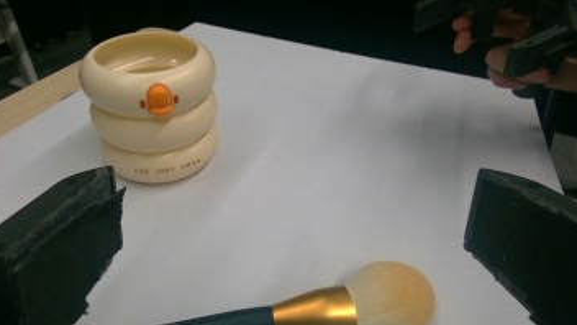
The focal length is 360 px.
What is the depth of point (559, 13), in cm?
25.5
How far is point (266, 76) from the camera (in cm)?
46.1
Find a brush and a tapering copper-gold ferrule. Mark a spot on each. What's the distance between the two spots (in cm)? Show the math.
Brush: at (377, 307), depth ≈ 19.7 cm
Tapering copper-gold ferrule: at (317, 315), depth ≈ 20.2 cm
Gap in the image plane ≈ 3.4 cm
Depth gap = 20.2 - 19.7 = 0.5 cm
Distance = sqrt(gap in the image plane^2 + depth gap^2) = sqrt(3.4^2 + 0.5^2) = 3.4 cm
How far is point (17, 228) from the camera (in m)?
0.060
